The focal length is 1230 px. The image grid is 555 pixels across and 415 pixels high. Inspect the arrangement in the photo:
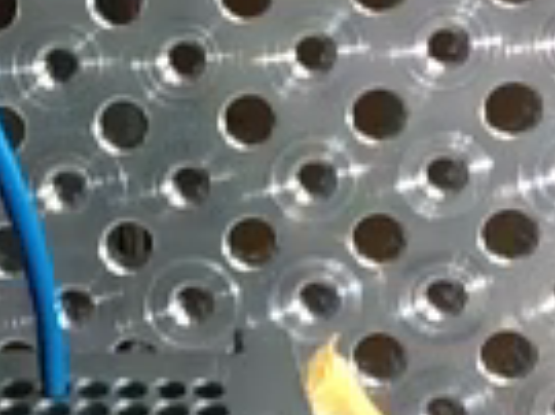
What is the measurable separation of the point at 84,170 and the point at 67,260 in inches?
0.61

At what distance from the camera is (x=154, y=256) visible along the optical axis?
0.664 feet

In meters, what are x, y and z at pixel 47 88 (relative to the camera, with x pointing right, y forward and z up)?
(-0.036, 0.195, 0.019)

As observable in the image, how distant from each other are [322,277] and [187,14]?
4.8cm

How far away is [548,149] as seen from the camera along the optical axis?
202mm

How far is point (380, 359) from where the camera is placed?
0.692ft

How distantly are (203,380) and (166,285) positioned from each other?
0.300 ft

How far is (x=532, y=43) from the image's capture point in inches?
7.81

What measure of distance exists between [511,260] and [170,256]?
0.05 metres

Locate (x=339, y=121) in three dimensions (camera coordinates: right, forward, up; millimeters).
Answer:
(10, 199, 14)

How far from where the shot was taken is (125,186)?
0.652 ft

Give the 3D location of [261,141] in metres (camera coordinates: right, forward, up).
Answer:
(-0.003, 0.200, 0.011)

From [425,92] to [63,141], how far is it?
0.06 m

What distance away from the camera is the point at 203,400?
110 mm

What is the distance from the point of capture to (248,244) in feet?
0.68

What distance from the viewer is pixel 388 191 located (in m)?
0.20

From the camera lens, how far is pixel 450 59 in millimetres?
200
